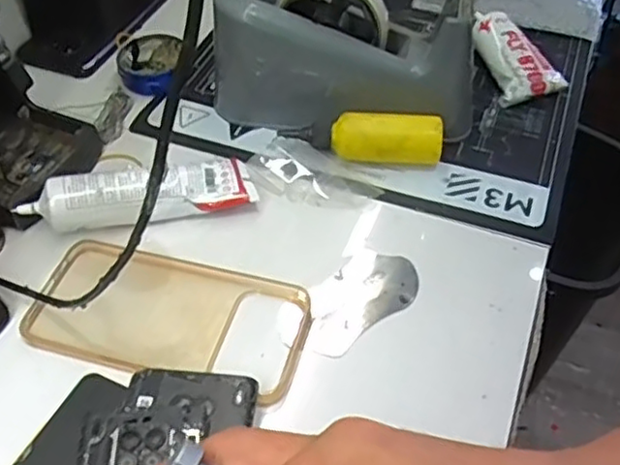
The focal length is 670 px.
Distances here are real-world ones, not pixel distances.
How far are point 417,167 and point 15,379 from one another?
311 millimetres

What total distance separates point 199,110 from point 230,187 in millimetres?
111

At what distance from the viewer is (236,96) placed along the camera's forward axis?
0.550 metres

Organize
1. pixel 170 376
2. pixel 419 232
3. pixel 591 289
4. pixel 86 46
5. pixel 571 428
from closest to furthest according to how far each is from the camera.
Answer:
pixel 170 376, pixel 419 232, pixel 86 46, pixel 591 289, pixel 571 428

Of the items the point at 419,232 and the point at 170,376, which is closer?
the point at 170,376

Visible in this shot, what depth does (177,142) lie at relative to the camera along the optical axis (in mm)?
537

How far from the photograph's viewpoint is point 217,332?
0.425 meters

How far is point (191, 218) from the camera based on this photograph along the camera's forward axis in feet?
1.573

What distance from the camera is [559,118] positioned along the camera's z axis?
1.812ft

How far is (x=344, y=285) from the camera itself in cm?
44.2

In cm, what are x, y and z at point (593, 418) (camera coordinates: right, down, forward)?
(51.8, 34.0, 121.0)

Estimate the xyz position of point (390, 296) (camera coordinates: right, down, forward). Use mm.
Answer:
(53, 42, 437)

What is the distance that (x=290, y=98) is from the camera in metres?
0.540

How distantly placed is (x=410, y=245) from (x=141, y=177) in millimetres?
192

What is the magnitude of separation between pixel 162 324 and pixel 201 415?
3.17 inches

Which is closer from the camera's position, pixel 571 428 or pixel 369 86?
pixel 369 86

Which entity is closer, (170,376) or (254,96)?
(170,376)

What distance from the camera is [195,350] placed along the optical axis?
0.421 meters

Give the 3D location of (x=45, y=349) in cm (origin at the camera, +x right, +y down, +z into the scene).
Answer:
(-16.1, 7.1, 40.8)

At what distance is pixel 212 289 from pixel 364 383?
11.7cm

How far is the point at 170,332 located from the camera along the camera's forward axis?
0.427 meters

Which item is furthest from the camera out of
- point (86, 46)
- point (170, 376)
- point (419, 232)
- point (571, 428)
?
point (571, 428)
